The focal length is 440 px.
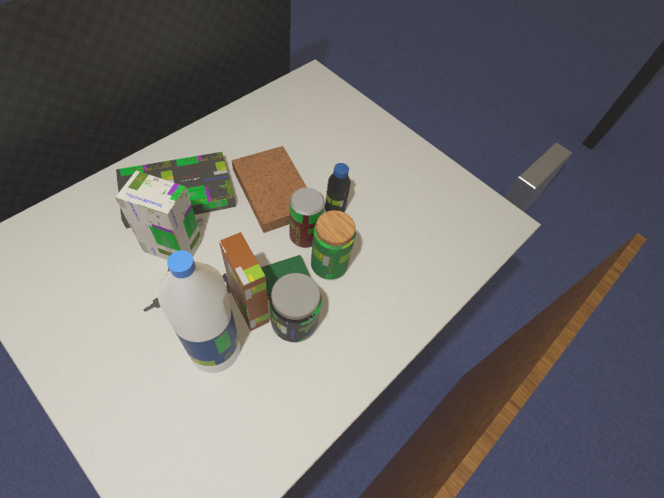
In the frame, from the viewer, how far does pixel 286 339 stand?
78.9 centimetres

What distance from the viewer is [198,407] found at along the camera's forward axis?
0.729 m

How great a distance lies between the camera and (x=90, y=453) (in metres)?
0.679

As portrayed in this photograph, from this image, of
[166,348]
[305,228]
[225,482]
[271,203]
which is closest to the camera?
[225,482]

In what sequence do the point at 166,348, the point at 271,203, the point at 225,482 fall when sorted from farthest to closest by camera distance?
the point at 271,203 → the point at 166,348 → the point at 225,482

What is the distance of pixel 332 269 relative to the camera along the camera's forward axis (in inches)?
33.01

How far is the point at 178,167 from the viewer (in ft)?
3.132

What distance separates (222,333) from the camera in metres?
0.646

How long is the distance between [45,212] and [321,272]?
0.583m

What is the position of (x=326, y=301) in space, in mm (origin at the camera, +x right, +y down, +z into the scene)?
(-11, 102, 854)

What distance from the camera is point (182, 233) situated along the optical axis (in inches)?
31.31

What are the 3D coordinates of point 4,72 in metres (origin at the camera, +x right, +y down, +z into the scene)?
(-0.611, -0.330, 0.819)

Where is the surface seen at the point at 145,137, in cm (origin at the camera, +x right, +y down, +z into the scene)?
(-49.1, -29.3, 115.1)

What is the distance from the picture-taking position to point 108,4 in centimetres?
87.1

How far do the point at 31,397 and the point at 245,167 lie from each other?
121.7cm

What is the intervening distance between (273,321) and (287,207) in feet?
0.864

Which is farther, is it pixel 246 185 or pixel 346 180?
pixel 246 185

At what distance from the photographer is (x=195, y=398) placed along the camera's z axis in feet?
2.416

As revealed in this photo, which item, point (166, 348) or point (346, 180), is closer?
point (166, 348)

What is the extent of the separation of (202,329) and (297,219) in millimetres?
309

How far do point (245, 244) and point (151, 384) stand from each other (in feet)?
0.972

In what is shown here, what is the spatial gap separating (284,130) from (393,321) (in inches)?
21.74
